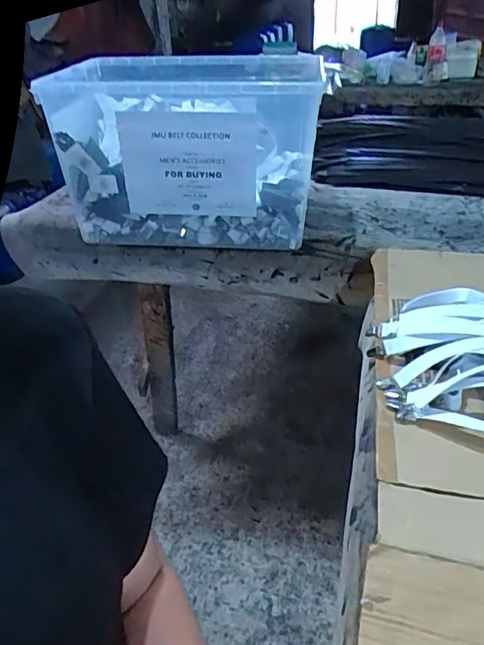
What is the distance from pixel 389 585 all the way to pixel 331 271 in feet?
2.474

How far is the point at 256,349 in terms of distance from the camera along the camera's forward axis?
210.4 centimetres

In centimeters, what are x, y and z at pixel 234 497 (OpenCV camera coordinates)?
(-2.3, 52.0, 152.0)

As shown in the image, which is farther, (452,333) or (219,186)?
(219,186)

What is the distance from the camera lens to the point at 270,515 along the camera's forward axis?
4.790ft

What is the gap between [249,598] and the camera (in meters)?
1.279

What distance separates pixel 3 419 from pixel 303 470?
57.72 inches

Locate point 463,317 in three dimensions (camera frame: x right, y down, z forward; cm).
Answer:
(33.6, -0.7, 77.6)

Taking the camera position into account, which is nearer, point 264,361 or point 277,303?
point 264,361

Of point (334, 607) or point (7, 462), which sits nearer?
point (7, 462)

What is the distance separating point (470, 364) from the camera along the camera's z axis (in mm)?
714

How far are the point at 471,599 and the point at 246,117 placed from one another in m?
0.839

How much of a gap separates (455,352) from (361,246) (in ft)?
1.468

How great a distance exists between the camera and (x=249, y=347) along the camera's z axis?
2109mm

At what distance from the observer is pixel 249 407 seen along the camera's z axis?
1.811m

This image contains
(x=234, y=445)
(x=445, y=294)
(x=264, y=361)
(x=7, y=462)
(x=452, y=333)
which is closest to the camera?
(x=7, y=462)

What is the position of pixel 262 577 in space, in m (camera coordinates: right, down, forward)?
(0.053, 0.658, 1.318)

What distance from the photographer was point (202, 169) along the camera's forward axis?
1.021 metres

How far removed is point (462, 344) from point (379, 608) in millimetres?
397

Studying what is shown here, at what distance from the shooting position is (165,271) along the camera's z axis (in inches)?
50.37

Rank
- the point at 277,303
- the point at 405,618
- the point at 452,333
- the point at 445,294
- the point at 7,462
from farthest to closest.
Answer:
the point at 277,303
the point at 445,294
the point at 452,333
the point at 405,618
the point at 7,462

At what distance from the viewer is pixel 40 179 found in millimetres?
2687

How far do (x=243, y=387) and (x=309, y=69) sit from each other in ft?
3.657
